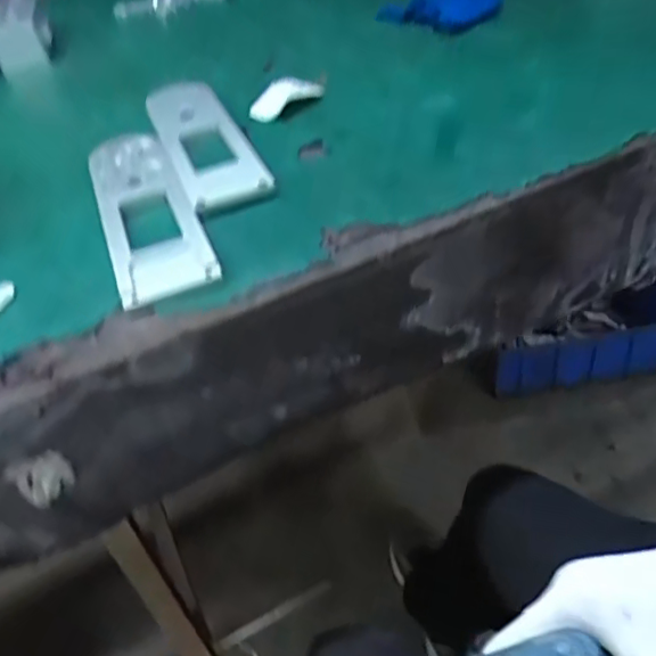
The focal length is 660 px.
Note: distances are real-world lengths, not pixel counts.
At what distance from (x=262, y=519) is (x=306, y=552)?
10.1 cm

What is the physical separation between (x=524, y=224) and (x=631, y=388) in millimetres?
808

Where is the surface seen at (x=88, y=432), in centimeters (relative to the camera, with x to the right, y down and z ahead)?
(-18.3, 8.0, 50.2)

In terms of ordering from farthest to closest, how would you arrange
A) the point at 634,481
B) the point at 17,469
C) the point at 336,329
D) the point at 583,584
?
the point at 634,481, the point at 336,329, the point at 17,469, the point at 583,584

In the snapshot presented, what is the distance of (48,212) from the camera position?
2.019 feet

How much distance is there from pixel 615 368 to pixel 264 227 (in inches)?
36.38

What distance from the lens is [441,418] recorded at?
120.6 centimetres

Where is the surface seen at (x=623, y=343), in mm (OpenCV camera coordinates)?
(547, 28, 1217)

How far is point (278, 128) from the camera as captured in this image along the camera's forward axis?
2.100 feet

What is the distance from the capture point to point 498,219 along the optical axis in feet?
1.83

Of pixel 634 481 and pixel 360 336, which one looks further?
pixel 634 481

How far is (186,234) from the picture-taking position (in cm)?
54.2

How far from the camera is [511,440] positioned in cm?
122.6

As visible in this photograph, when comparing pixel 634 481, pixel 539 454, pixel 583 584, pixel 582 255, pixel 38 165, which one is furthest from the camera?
pixel 539 454

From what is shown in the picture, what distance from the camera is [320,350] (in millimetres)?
559

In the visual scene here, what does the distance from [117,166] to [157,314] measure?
0.23 m

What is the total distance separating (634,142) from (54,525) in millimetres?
580

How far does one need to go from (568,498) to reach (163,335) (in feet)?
1.28

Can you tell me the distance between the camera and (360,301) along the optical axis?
0.54 m

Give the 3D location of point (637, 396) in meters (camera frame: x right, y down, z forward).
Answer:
(0.581, 0.129, 1.234)

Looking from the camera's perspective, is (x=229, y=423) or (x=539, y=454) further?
(x=539, y=454)

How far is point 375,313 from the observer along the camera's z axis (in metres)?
0.56

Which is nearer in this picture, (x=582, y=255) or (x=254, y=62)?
(x=582, y=255)
